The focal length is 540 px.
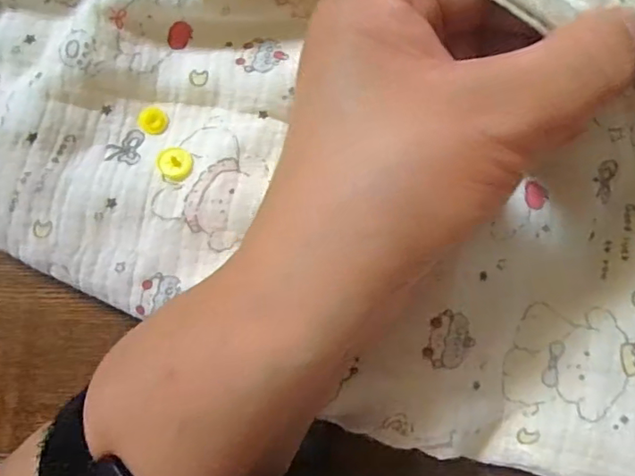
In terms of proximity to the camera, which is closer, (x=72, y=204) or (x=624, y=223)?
(x=72, y=204)

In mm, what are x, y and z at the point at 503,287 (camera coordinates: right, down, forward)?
(64, 17, 194)

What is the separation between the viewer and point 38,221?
0.186m

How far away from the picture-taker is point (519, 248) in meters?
0.193

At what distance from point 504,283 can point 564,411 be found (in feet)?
0.160

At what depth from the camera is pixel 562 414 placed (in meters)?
0.197

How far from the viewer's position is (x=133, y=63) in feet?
0.629

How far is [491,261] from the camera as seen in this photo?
0.623ft

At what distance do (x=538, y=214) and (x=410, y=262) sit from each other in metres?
0.089

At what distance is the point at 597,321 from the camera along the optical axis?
20.1cm

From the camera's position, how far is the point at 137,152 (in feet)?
0.643

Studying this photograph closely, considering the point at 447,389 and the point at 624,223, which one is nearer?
the point at 447,389

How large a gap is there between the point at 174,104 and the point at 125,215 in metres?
0.046

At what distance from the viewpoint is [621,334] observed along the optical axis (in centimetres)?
20.0

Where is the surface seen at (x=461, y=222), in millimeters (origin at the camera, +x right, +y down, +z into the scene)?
(33, -4, 127)

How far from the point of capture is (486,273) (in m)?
0.190

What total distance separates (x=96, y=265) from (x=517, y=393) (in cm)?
15.8

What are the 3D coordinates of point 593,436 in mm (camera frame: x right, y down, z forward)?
(94, 67, 196)

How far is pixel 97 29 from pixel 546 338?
0.194 meters

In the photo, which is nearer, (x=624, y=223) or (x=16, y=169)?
(x=16, y=169)

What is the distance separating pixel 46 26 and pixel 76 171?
5.8cm
